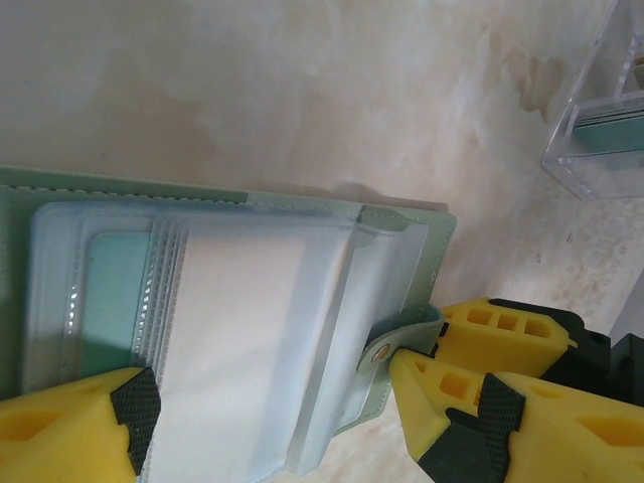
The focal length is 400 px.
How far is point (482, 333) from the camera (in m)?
0.171
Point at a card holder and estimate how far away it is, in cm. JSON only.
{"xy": [403, 226], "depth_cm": 14.4}
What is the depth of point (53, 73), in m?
0.069
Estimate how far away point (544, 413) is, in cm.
7.0
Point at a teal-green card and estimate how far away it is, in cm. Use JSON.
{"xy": [111, 292], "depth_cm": 8.2}
